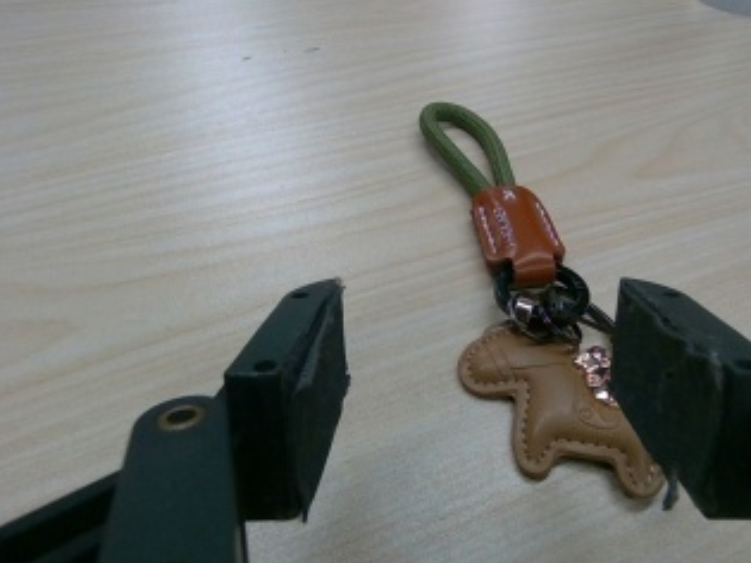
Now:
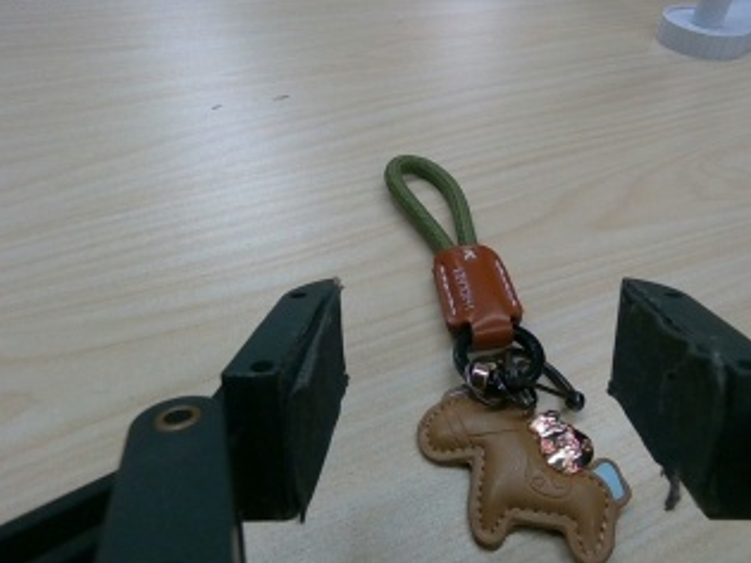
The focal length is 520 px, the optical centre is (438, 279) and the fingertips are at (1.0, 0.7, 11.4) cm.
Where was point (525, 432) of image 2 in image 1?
[571, 367]
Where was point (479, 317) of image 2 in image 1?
[521, 255]
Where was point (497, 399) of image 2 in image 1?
[541, 333]
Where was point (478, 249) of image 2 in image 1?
[517, 189]
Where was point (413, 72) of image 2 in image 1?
[445, 27]
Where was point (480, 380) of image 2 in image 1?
[524, 313]
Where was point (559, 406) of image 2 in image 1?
[604, 342]
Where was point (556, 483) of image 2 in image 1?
[604, 415]
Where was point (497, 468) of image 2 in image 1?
[542, 401]
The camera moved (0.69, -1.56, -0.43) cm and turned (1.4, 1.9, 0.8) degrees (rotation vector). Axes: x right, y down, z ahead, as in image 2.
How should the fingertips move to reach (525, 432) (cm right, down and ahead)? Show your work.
Same point in image 1: (571, 367)
Lens distortion: small
Without the rotation = (571, 367) rotated by (-1.4, -1.9, -0.8) degrees = (555, 378)
Parallax in y = 378 - 432 = -54 px
Pixels from centre = 378 - 279 = 99 px
Depth = (focal length × move down - pixels from centre × move ahead) / parallax = (520 × (-1.56) - 99 × (-0.43)) / (-54) = (-811.2 - (-42.57)) / (-54) = -768.63 / (-54) = 14.2 cm
Right of the camera = (x - centre x) × depth / focal length = (525 - 438) × 14.2 / 520 = 2.4 cm
Down from the camera = (y - centre y) × depth / focal length = (432 - 279) × 14.2 / 520 = 4.2 cm
Offset = (right, down, depth) - fingertips = (2.4, 4.2, 14.2) - (1.0, 0.7, 11.4) = (1.4, 3.5, 2.8) cm
Between the fingers? no
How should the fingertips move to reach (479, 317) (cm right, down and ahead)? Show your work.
Same point in image 1: (521, 255)
Lens distortion: small
Without the rotation = (521, 255) rotated by (-1.4, -1.9, -0.8) degrees = (503, 267)
Parallax in y = 267 - 317 = -50 px
Pixels from centre = 267 - 279 = -12 px
Depth = (focal length × move down - pixels from centre × move ahead) / parallax = (520 × (-1.56) - (-12) × (-0.43)) / (-50) = (-811.2 - 5.16) / (-50) = -816.36 / (-50) = 16.3 cm
Right of the camera = (x - centre x) × depth / focal length = (479 - 438) × 16.3 / 520 = 1.3 cm
Down from the camera = (y - centre y) × depth / focal length = (317 - 279) × 16.3 / 520 = 1.2 cm
Offset = (right, down, depth) - fingertips = (1.3, 1.2, 16.3) - (1.0, 0.7, 11.4) = (0.3, 0.5, 4.9) cm
Between the fingers? no
